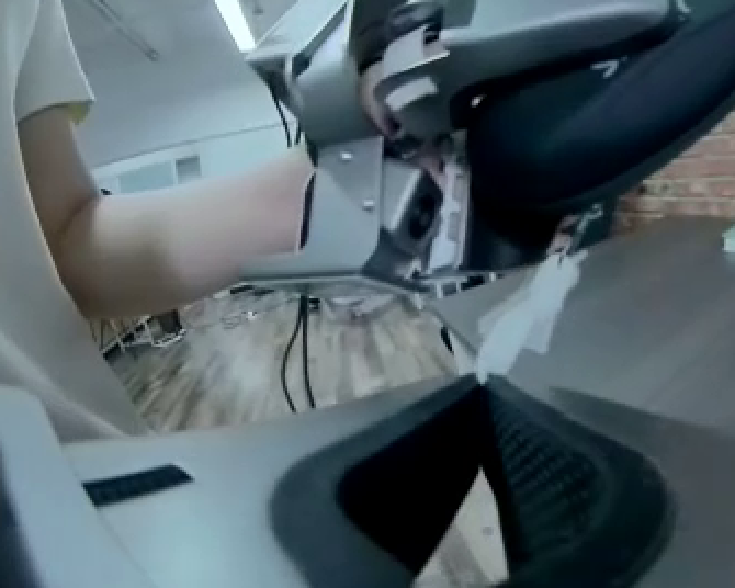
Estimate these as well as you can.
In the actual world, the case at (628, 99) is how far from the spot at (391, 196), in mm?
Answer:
~97 mm
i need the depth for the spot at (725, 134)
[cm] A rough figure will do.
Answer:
~43 cm
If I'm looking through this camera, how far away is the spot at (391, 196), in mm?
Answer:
~126 mm
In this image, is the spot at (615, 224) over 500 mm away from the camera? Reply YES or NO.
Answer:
YES
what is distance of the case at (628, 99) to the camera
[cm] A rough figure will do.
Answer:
~8 cm
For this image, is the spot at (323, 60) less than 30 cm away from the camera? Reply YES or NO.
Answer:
YES
